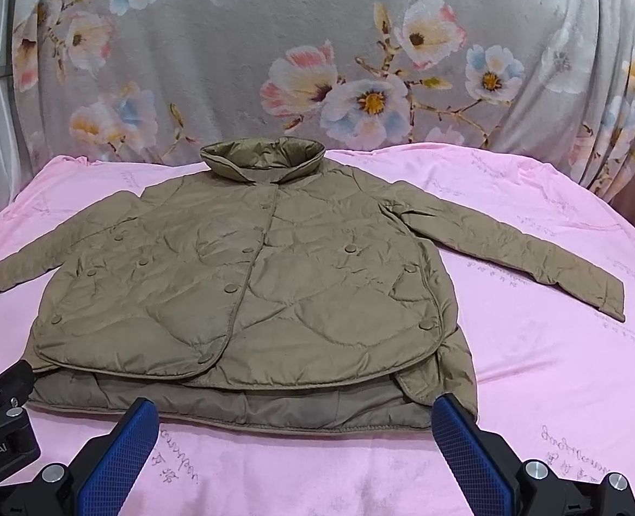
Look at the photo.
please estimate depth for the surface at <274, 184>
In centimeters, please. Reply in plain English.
Looking through the camera, the surface at <274, 184> is about 61.9 cm away.
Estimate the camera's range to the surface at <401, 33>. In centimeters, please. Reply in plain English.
Relative to the camera, the surface at <401, 33> sits at a depth of 61.4 cm.
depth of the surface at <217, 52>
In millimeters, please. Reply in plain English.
The surface at <217, 52> lies at roughly 628 mm from the camera.
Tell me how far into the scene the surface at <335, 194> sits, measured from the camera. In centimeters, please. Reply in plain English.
The distance between the lens and the surface at <335, 194> is 56.2 cm.
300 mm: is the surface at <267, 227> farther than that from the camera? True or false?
True
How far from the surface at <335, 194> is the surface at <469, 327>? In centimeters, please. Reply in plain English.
In the real scene, the surface at <469, 327> and the surface at <335, 194> are separated by 32.6 cm, point to point.
